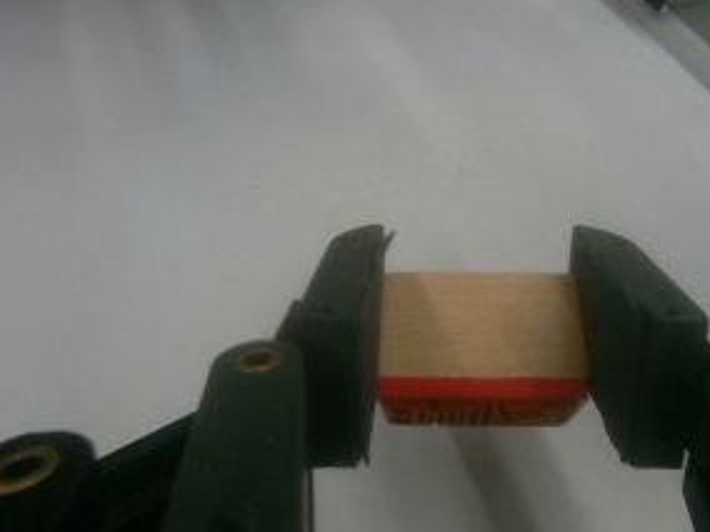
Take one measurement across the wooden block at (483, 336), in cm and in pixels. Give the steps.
Physical span ≈ 2.5 cm
Edge pixels: (483, 273), (483, 425)
Span in pixels = 425 - 273 = 152 px
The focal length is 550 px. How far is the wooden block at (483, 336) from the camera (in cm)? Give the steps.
Depth = focal length × physical span / span in pixels = 550 × 2.5 / 152 = 9.0 cm
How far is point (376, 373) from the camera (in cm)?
8.4
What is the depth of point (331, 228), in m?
0.157
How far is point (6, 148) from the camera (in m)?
0.173
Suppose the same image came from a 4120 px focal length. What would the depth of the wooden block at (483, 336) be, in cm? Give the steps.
Depth = focal length × physical span / span in pixels = 4120 × 2.5 / 152 = 67.8 cm
